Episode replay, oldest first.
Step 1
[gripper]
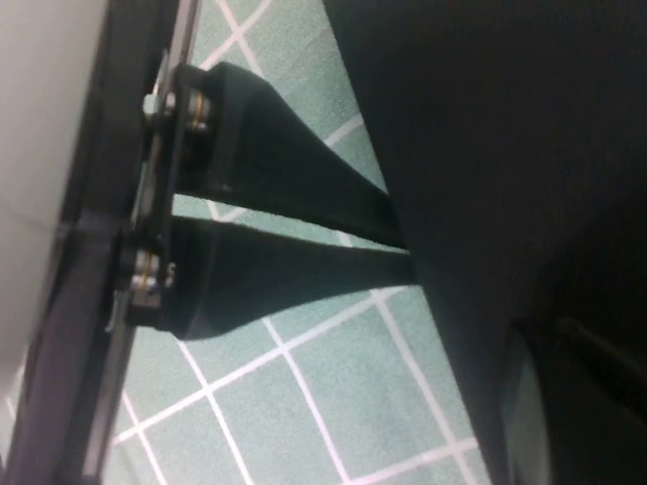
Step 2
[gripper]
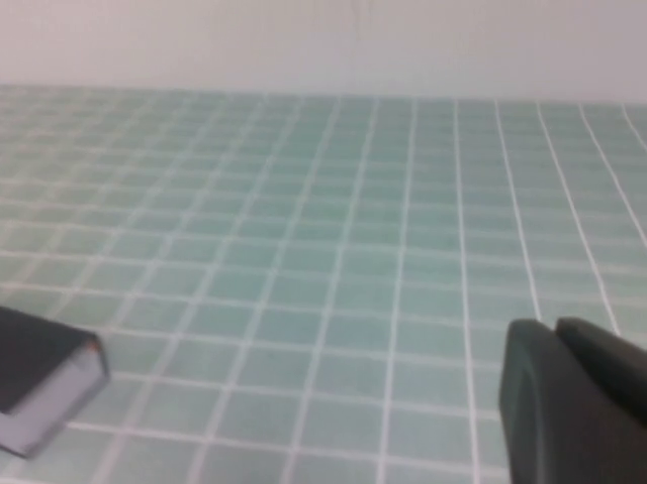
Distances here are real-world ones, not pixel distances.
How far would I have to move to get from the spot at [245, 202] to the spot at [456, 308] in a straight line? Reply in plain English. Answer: Around 0.235 metres, point to point.
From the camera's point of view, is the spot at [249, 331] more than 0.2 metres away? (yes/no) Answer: Yes.
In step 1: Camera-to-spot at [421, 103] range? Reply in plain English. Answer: The spot at [421, 103] sits about 0.157 metres away.
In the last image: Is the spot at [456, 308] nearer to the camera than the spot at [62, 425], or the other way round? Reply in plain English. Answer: the spot at [62, 425]
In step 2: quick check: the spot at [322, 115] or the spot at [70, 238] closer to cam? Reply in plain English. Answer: The spot at [70, 238] is nearer.
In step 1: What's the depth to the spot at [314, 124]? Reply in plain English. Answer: The camera is 0.186 metres from the spot at [314, 124].
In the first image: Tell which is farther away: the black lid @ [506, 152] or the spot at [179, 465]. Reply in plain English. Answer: That's the spot at [179, 465].
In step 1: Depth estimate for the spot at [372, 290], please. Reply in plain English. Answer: 0.182 metres or so.
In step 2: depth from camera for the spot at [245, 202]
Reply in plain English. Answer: I'd say 0.571 metres.
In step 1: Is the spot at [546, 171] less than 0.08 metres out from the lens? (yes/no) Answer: No.
